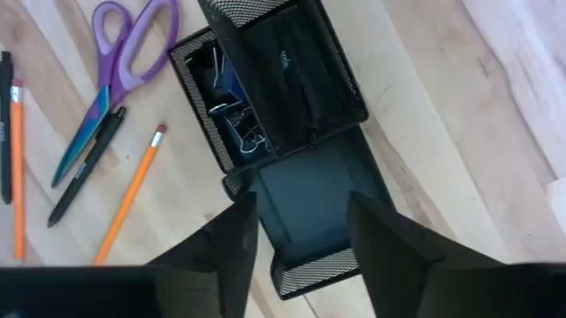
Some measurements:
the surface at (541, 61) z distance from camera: 217 millimetres
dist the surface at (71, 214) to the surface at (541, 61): 426 millimetres
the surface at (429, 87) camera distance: 229 millimetres
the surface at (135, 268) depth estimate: 35 millimetres
